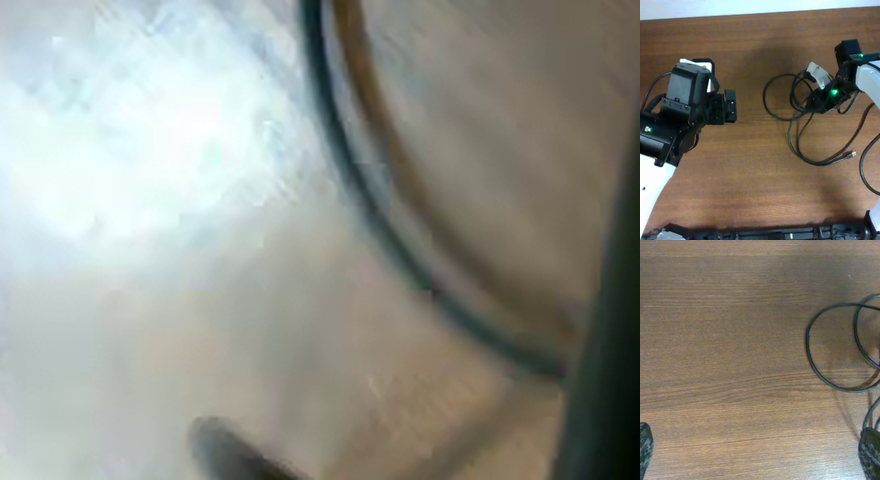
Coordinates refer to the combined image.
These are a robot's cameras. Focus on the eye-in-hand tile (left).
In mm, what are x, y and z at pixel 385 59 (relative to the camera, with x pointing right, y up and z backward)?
(14, 37, -177)

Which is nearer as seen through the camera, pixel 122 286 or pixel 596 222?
pixel 596 222

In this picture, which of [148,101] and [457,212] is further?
[148,101]

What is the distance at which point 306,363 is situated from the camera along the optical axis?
0.200 metres

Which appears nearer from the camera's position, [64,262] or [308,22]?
[308,22]

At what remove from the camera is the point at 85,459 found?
0.260 m

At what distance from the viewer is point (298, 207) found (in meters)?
0.196

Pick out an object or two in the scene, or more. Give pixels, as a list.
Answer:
- blurred cord (322, 43)

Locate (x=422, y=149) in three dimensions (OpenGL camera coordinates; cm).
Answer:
(2.1, 1.8, -17.3)

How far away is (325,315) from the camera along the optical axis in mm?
195

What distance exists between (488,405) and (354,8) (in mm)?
86

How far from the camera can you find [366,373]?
18.8 cm

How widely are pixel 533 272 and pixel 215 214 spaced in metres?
0.086

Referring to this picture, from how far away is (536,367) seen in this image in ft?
0.525

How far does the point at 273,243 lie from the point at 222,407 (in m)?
0.045

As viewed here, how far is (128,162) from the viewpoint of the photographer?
23.4 centimetres

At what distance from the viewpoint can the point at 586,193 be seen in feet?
0.491

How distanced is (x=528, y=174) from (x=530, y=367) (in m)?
0.037
